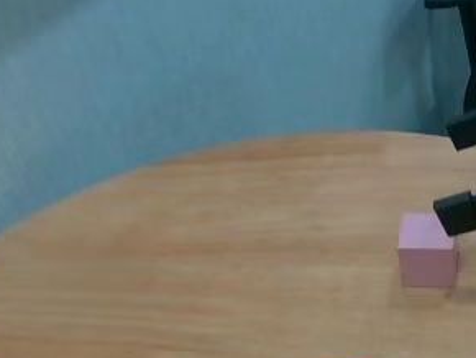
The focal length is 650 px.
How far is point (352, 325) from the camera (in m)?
0.36
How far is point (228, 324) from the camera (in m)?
0.39
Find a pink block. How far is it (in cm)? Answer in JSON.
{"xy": [429, 260], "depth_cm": 35.7}
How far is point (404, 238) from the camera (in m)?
0.36
